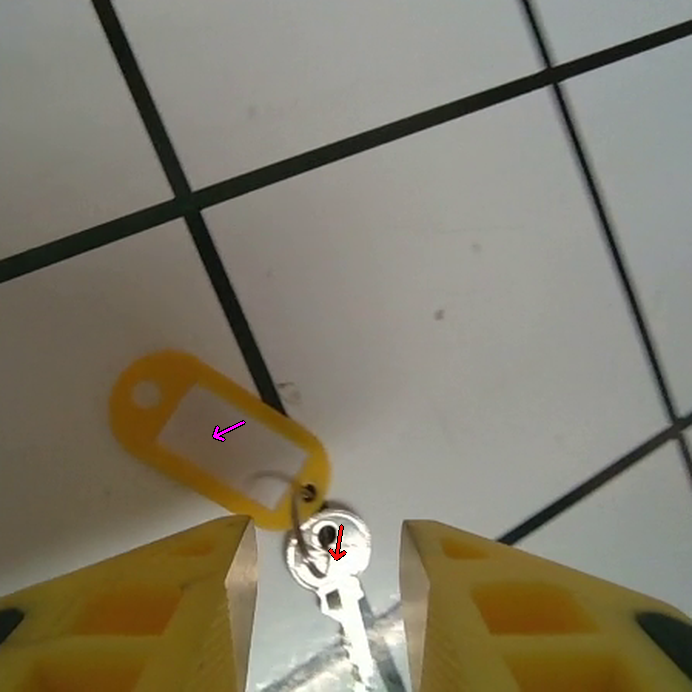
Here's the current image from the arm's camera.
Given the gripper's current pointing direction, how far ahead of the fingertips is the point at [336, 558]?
2.6cm
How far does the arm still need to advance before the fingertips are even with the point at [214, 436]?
3.2cm
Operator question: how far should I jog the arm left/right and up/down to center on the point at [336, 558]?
right by 0.2cm, then down by 3.0cm
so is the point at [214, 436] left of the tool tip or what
yes
